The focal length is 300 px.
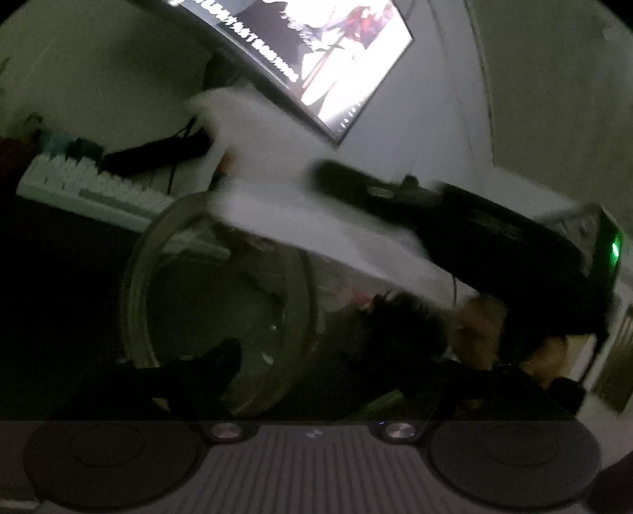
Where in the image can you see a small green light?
(615, 251)

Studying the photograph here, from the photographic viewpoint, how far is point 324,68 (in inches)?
16.29

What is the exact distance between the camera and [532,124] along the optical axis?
125.7cm

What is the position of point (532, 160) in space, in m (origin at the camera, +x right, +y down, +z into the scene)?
(1.562, -0.823, 1.546)

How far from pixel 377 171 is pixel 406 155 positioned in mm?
210

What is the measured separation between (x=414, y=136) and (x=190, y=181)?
3.186 feet

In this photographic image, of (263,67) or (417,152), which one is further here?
(417,152)

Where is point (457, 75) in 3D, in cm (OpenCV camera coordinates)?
(72.3, -100.1, 108.5)

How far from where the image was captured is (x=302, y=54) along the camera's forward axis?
0.373 metres

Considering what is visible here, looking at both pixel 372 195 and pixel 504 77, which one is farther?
pixel 504 77

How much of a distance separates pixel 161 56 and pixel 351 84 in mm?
395

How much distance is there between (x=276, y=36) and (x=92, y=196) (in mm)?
335

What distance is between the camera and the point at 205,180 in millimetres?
634

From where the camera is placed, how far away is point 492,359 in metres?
0.137

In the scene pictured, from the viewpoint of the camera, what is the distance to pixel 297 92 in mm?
414

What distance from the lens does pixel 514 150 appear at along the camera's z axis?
1613 millimetres

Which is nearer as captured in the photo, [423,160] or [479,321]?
[479,321]

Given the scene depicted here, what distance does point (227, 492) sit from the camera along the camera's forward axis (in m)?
0.040

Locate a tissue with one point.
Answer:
(269, 186)
